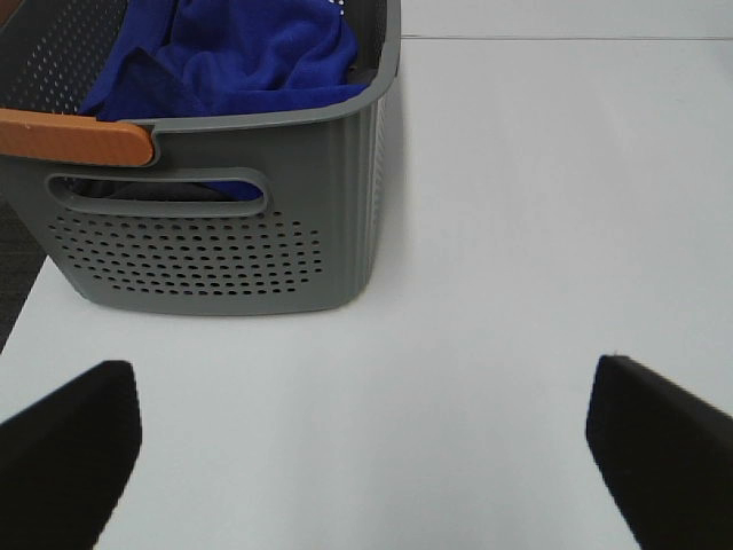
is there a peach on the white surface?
no, there isn't one

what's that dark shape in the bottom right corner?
it's a dark, blurry-edged finger of the gripper.

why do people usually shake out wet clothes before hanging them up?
it helps get rid of wrinkles so they dry smoother.

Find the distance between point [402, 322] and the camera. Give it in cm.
About 42.7 cm.

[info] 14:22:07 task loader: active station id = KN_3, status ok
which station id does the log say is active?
the active station id is KN_3.

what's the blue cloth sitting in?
a grey basket

